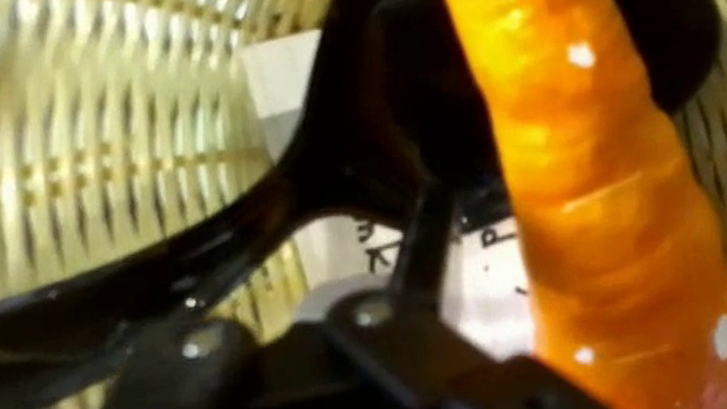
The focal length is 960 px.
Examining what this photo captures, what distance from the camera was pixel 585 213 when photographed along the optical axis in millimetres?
149

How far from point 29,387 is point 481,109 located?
3.30 inches

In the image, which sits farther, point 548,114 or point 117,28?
point 117,28

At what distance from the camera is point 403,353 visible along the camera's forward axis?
0.112 metres

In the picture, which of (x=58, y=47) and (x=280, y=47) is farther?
(x=280, y=47)

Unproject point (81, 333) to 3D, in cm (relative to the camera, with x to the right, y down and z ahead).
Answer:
(-4.1, 1.9, 15.6)

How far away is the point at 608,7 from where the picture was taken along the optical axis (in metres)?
0.141

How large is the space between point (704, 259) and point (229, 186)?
0.302 ft

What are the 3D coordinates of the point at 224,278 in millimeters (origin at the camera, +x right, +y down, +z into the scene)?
(-23, 12, 173)

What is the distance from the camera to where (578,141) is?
14.4 cm

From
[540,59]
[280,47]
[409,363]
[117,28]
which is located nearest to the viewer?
[409,363]

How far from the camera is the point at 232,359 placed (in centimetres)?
11.2

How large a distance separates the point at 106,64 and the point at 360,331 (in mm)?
77

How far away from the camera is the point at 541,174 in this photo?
0.150 m

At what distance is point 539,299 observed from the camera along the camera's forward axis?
16.5 cm

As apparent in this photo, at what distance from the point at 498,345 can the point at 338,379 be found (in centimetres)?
9.6

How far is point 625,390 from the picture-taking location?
0.527ft

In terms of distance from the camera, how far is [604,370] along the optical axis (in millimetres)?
161

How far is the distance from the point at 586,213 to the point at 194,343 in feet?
0.214

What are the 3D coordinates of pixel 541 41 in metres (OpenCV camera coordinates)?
(0.026, -0.024, 0.139)

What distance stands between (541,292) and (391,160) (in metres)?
0.038

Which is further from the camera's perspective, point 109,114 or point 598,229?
point 109,114

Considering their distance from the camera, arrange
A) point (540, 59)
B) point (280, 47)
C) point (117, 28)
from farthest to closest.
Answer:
1. point (280, 47)
2. point (117, 28)
3. point (540, 59)
